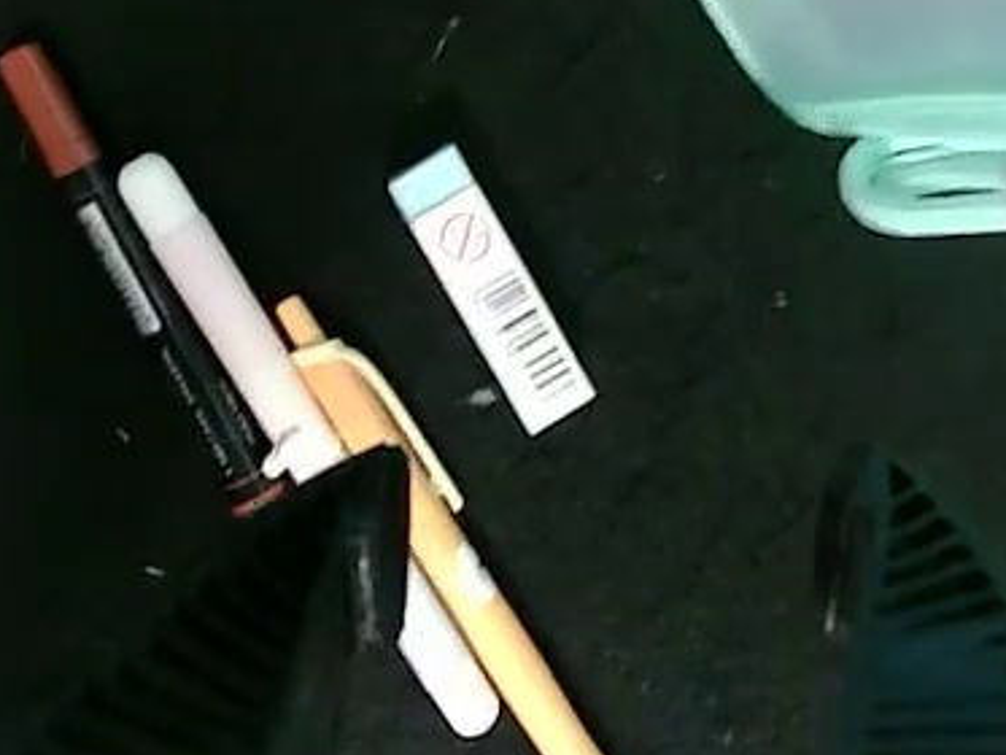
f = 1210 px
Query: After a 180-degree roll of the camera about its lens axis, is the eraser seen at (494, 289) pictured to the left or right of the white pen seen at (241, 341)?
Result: left
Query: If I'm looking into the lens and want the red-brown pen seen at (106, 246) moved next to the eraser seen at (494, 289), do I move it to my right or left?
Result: left
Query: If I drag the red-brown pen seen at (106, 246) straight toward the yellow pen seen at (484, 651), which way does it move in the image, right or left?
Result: right
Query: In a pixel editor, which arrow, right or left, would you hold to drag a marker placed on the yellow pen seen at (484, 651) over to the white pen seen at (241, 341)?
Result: left
